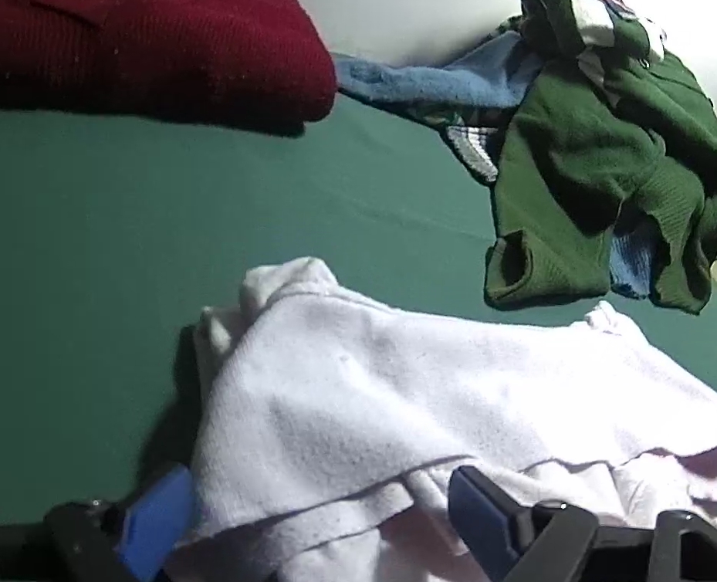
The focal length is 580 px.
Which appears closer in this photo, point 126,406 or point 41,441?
point 41,441

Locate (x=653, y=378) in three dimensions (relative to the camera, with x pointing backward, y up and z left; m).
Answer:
(-0.270, -0.043, -0.154)

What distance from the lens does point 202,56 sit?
0.326m

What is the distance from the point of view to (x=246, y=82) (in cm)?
34.6

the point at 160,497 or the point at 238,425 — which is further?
the point at 238,425

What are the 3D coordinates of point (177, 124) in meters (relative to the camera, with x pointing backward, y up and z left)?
(-0.346, 0.108, 0.114)

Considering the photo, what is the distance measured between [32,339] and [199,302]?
0.076 m

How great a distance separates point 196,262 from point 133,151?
0.097m

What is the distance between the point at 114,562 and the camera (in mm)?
74

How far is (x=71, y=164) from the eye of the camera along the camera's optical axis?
0.282 metres

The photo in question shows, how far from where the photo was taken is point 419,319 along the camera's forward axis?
235 mm

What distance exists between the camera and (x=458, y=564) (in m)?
0.156

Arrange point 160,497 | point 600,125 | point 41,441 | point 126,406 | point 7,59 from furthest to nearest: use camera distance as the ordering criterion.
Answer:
point 600,125, point 7,59, point 126,406, point 41,441, point 160,497

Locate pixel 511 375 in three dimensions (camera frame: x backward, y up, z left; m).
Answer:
(-0.234, -0.035, -0.064)

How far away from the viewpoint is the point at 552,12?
44.8cm

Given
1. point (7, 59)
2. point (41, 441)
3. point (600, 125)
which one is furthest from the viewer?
point (600, 125)

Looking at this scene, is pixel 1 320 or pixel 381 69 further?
pixel 381 69

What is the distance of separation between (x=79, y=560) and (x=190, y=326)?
16.8 centimetres

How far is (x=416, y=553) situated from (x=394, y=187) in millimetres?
272

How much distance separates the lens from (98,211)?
263 millimetres

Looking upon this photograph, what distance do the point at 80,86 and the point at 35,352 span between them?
18.9cm

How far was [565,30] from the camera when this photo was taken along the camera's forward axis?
44.4 cm

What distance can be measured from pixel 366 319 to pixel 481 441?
0.208ft
